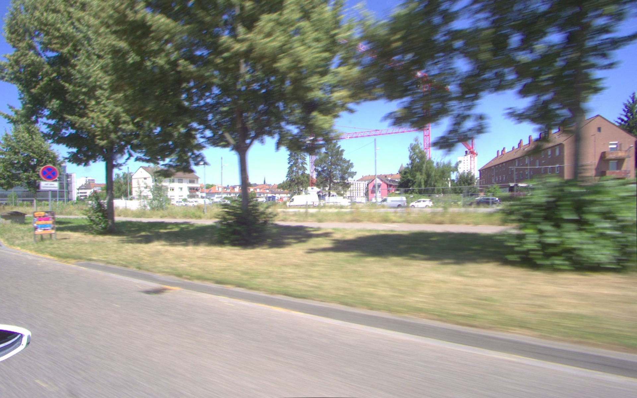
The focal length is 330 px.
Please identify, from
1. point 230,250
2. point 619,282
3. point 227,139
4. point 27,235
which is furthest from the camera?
point 27,235

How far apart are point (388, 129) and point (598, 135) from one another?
59498 millimetres

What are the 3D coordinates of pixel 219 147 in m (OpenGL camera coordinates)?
(-3.82, 2.14, -12.50)

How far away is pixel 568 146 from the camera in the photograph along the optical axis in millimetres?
50913

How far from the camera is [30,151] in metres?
22.0

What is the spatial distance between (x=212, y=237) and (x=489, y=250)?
30.0 ft

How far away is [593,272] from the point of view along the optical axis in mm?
6304

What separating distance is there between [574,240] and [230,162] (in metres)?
10.7

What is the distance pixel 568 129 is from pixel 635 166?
54.7ft

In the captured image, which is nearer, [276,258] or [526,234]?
[526,234]

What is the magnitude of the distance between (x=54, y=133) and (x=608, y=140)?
67.4 metres

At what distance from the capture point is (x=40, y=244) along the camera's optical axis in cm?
1195

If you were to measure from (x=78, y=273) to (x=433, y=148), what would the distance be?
9176mm

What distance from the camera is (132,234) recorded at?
16.6 m

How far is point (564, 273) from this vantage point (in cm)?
631

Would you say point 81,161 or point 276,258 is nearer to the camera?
point 276,258

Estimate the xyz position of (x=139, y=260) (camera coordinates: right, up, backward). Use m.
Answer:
(-4.57, -1.35, -8.30)

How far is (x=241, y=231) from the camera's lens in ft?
40.9

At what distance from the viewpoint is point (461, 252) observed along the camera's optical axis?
8905 mm

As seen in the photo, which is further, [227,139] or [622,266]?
[227,139]

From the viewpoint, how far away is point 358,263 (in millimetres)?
7517

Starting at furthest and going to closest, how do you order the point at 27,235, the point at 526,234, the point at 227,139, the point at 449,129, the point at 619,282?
1. the point at 27,235
2. the point at 227,139
3. the point at 449,129
4. the point at 526,234
5. the point at 619,282

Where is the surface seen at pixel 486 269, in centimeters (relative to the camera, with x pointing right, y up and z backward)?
(342, -125, -665)
